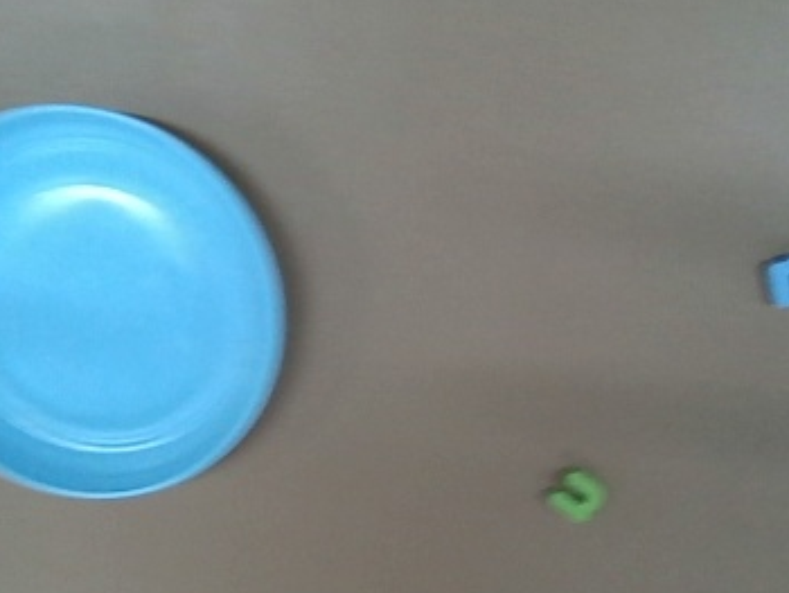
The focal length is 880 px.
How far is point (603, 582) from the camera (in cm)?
49.4
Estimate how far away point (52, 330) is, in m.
0.457
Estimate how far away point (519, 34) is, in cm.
41.5
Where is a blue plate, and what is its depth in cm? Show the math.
Pixel: (84, 319)
Edges: (78, 107), (78, 494)
Size in the image = 494 - 107 = 387 px
Physical size ≈ 19.8 cm
Distance from the camera = focal length * physical size / size in the image = 880 * 19.8 / 387 = 45.0 cm
